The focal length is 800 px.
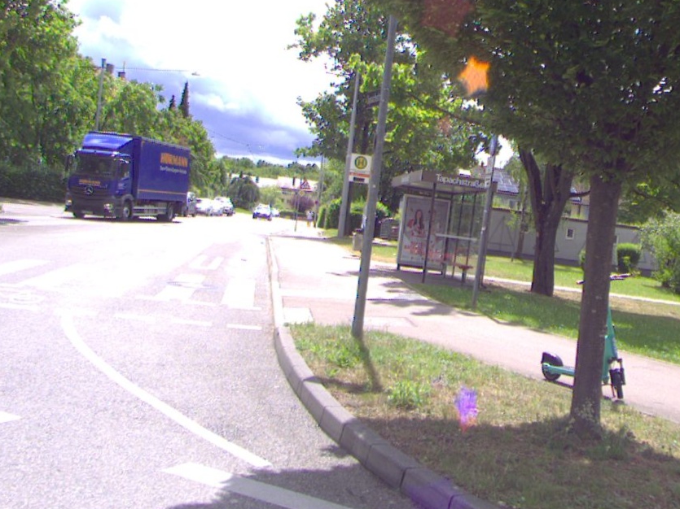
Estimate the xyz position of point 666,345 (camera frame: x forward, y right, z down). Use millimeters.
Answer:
(12341, 5240, 1405)

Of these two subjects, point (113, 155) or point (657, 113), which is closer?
point (657, 113)

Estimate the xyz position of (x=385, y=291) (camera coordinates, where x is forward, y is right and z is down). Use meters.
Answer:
(15.89, 0.93, 0.70)

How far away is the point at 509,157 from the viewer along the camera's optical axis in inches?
1756

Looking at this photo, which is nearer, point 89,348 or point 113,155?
point 89,348

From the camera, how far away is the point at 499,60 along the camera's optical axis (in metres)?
5.10

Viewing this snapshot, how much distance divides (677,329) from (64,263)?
12.7m

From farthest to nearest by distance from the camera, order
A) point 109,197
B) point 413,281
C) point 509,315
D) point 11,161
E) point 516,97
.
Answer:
point 11,161 > point 109,197 > point 413,281 > point 509,315 > point 516,97

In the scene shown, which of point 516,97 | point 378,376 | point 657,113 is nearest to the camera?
point 657,113

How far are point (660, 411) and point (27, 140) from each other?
5043cm

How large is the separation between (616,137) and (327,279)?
12166mm

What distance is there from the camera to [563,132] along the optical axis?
5.40 meters

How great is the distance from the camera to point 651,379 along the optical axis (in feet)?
29.5

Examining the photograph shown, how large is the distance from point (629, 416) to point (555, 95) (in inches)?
129

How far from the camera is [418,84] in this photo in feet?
68.8

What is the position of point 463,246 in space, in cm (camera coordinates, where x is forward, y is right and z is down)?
(2223, 350, -21)

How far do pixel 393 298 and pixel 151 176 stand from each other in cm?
2917

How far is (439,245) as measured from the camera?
72.7 feet

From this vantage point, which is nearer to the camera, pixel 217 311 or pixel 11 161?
pixel 217 311

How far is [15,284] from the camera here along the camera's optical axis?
12733 millimetres

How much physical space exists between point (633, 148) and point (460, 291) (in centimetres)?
1173

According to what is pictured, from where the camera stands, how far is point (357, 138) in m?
45.4

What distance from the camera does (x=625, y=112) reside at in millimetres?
4908
